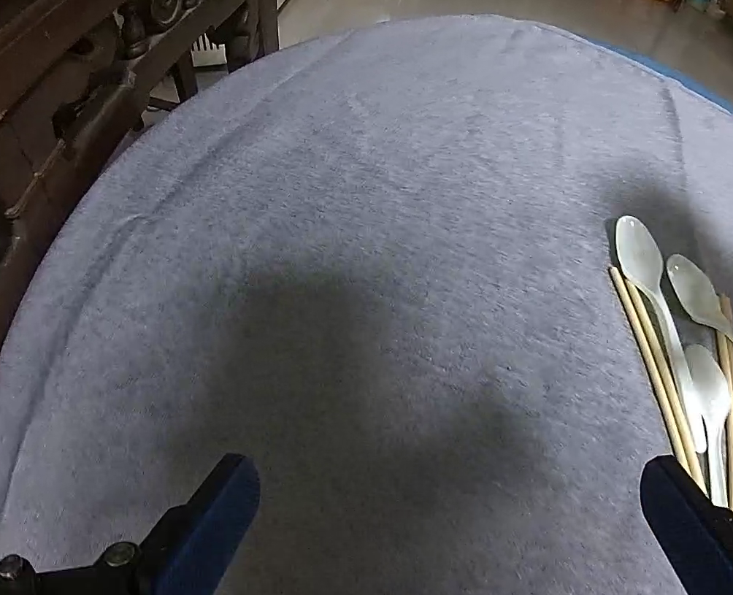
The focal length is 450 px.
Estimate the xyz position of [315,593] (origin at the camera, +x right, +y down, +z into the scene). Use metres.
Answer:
(-0.024, 0.109, 0.142)

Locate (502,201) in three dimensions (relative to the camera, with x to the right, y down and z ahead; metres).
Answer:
(0.077, -0.056, 0.245)

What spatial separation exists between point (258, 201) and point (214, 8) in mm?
362

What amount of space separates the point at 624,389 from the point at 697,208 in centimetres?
17.6

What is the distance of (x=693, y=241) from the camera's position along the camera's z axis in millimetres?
237

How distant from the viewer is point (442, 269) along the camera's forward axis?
21.8 cm

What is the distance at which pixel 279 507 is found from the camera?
0.160m

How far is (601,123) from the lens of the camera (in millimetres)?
298

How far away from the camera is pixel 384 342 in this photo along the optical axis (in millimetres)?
197

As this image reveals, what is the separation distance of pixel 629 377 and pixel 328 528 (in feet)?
0.509

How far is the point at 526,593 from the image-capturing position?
5.46 inches

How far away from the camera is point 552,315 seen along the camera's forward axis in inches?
8.08

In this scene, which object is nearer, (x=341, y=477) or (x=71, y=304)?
(x=341, y=477)

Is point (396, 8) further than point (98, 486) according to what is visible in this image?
Yes

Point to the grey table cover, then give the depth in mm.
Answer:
[375, 195], 245 mm

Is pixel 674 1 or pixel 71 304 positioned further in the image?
pixel 674 1

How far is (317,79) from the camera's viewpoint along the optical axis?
12.23 inches

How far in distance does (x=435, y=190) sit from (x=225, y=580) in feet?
0.724
